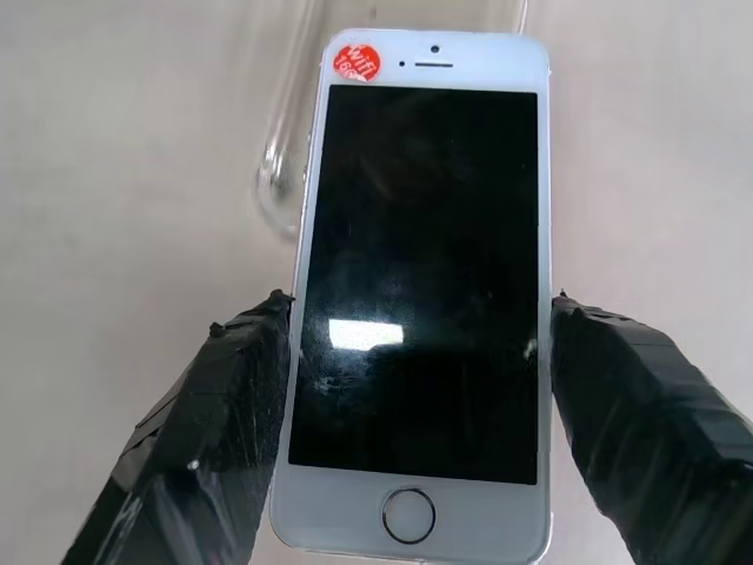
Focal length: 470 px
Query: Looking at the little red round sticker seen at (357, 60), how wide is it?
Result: 1.1 centimeters.
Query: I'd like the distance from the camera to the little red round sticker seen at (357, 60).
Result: 10.6 centimeters.
